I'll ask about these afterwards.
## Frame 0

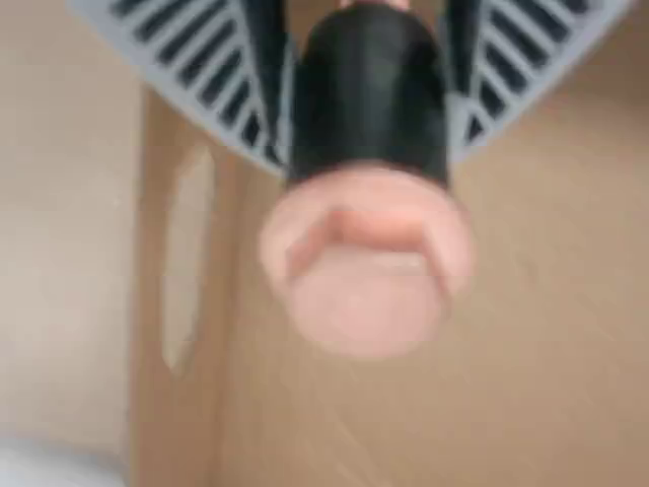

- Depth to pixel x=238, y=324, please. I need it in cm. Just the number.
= 20.1
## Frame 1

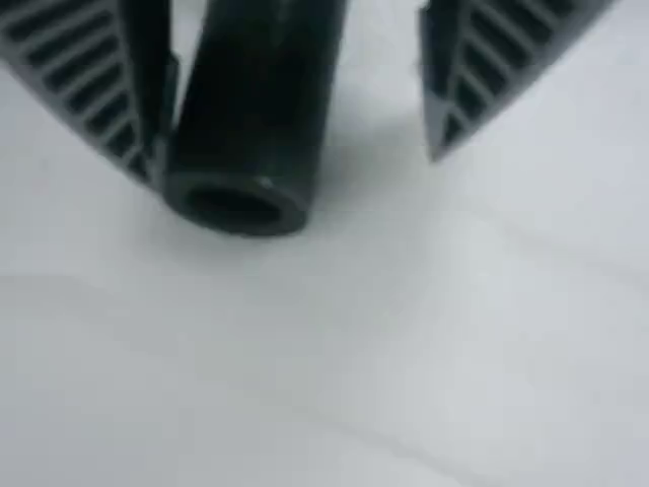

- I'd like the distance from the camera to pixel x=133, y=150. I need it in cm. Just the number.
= 8.9
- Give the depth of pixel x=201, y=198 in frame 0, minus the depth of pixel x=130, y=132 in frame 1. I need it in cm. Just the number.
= 14.0
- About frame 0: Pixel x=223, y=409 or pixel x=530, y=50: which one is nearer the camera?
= pixel x=530, y=50
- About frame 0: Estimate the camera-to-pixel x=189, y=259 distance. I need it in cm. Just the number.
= 21.9
